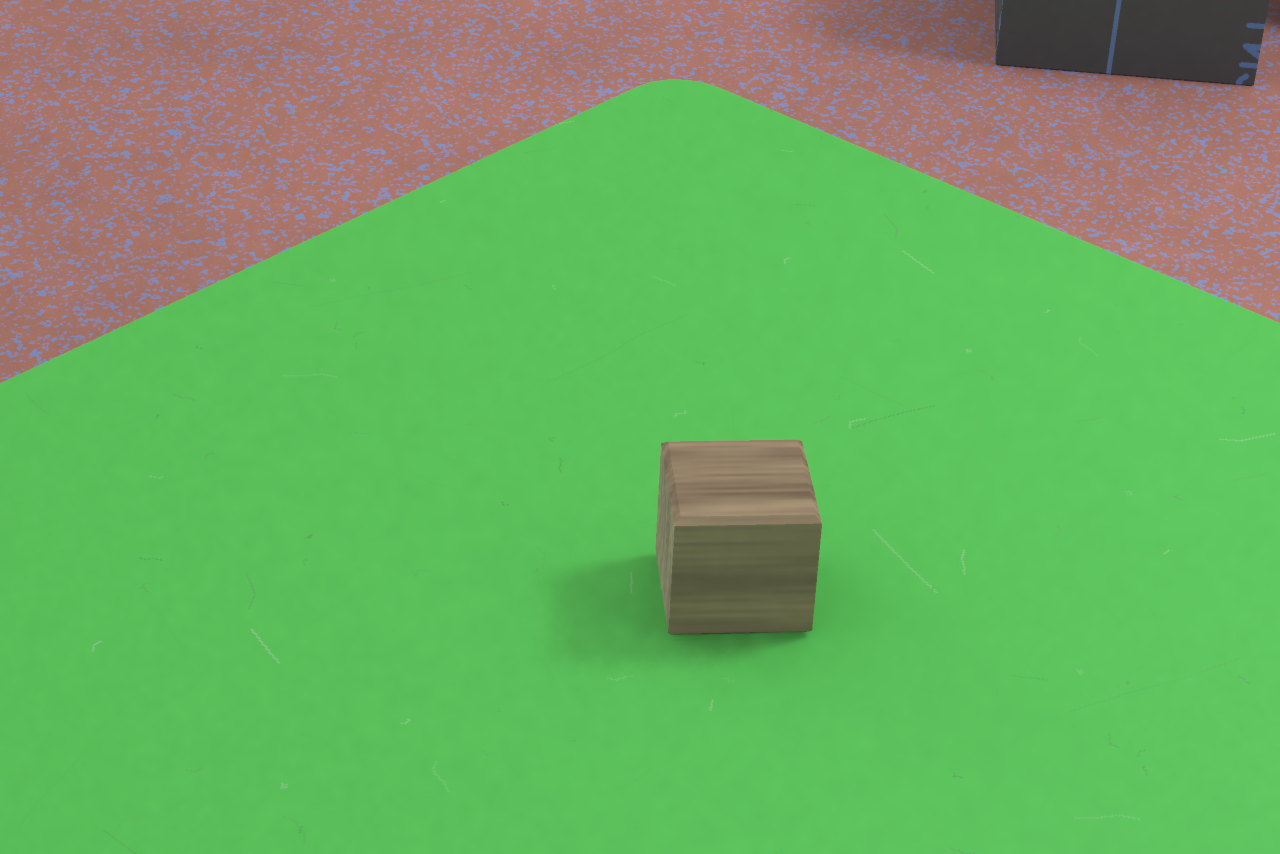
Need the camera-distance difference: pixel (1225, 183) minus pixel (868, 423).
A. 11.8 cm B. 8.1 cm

A. 11.8 cm

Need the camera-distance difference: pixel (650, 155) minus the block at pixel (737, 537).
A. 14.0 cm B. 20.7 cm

B. 20.7 cm

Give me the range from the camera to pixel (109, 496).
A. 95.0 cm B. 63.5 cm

B. 63.5 cm

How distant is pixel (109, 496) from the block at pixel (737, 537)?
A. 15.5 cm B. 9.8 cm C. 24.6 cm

A. 15.5 cm

